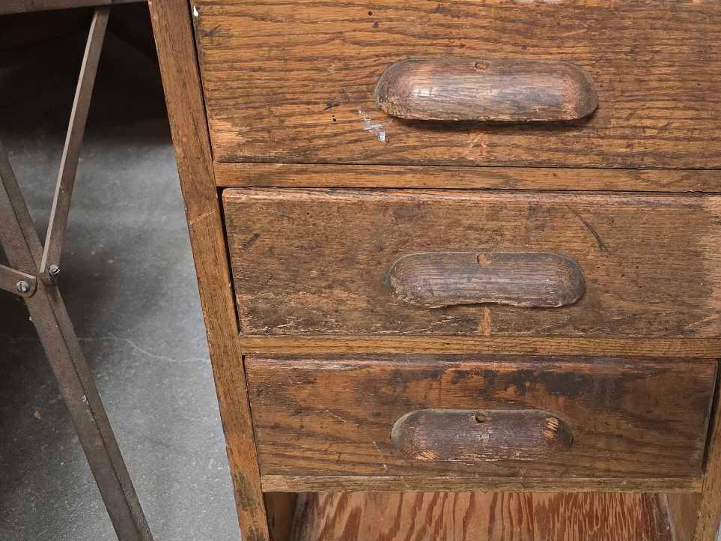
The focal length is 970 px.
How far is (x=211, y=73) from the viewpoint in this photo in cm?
64

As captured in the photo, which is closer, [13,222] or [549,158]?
[549,158]

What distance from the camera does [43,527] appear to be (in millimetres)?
1127

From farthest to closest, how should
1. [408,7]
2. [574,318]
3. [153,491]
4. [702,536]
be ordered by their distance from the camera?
[153,491]
[702,536]
[574,318]
[408,7]

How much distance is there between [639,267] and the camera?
2.30ft

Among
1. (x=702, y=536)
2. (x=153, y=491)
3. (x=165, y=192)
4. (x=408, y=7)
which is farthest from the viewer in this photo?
(x=165, y=192)

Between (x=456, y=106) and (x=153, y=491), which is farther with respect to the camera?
(x=153, y=491)

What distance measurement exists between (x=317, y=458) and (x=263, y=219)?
252 mm

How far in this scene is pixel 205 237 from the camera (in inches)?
28.4

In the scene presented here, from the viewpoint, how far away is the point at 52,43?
81.3 inches

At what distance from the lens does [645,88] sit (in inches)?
24.0

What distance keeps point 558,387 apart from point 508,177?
210mm

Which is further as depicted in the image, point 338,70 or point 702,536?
point 702,536

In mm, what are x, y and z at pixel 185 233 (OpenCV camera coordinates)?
(-266, -61, 1548)

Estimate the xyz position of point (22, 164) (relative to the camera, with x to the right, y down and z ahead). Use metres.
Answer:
(-0.56, -0.18, 1.71)

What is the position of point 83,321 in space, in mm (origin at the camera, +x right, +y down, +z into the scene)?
(-371, 64, 1397)

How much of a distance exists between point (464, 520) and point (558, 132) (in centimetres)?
55

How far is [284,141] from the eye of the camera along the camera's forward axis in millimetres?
666

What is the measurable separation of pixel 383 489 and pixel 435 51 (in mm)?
428

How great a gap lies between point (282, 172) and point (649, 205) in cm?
26

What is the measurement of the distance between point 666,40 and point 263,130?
0.90 feet

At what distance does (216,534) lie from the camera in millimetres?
1103

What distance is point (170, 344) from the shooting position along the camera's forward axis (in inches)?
52.9
